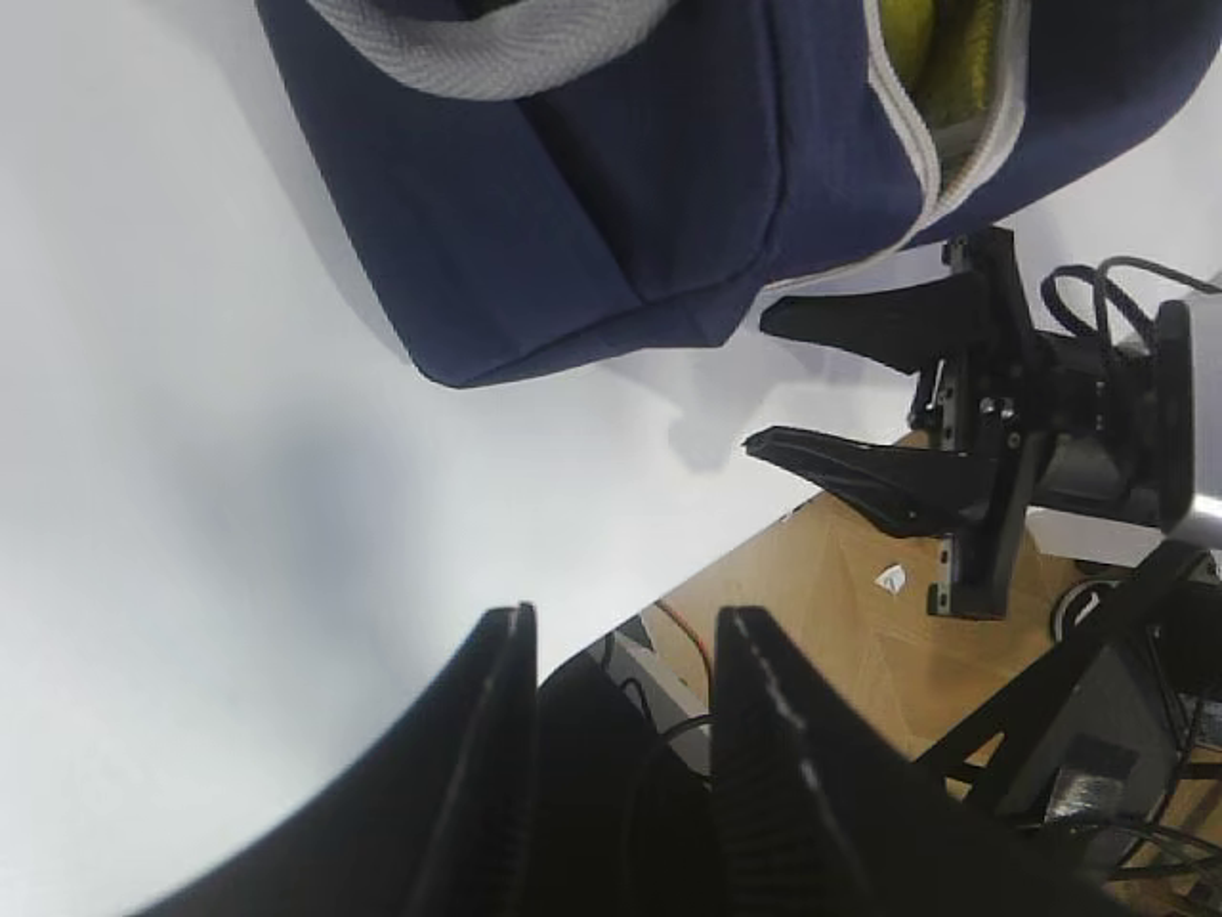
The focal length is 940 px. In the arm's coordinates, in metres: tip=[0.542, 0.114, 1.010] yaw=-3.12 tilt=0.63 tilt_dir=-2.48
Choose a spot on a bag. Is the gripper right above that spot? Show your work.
Bag: at (608, 214)
Spot straight below the gripper: (281, 515)
Offset right in the image ≈ 0.041 m
Offset up in the image ≈ 0.077 m
Image right, in the arm's axes = (cos(yaw), sin(yaw)) = (cos(-3.12), sin(-3.12)) = (-1.000, -0.022)
Image up, in the arm's axes = (-sin(yaw), cos(yaw)) = (0.022, -1.000)
Move = offset right × image right + offset up × image up = 0.041 × (-1.000, -0.022) + 0.077 × (0.022, -1.000) = (-0.039, -0.078) m
Goal = tip + move = (0.542, 0.114) + (-0.039, -0.078) = (0.503, 0.036) m
Distance to move = √((-0.039)² + (-0.078)²) = 0.087 m
Lined up (within 0.02 m)? 0.087 ≥ 0.02, so no
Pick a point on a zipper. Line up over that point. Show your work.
Zipper: at (1007, 106)
Spot straight below the gripper: (281, 515)
Offset right in the image ≈ 0.136 m
Offset up in the image ≈ 0.109 m
Image right, in the arm's axes = (cos(yaw), sin(yaw)) = (cos(-3.12), sin(-3.12)) = (-1.000, -0.022)
Image up, in the arm's axes = (-sin(yaw), cos(yaw)) = (0.022, -1.000)
Move = offset right × image right + offset up × image up = 0.136 × (-1.000, -0.022) + 0.109 × (0.022, -1.000) = (-0.134, -0.112) m
Goal = tip + move = (0.542, 0.114) + (-0.134, -0.112) = (0.408, 0.002) m
Distance to move = √((-0.134)² + (-0.112)²) = 0.175 m
Lined up before the move (within 0.02 m)? 0.175 ≥ 0.02, so no
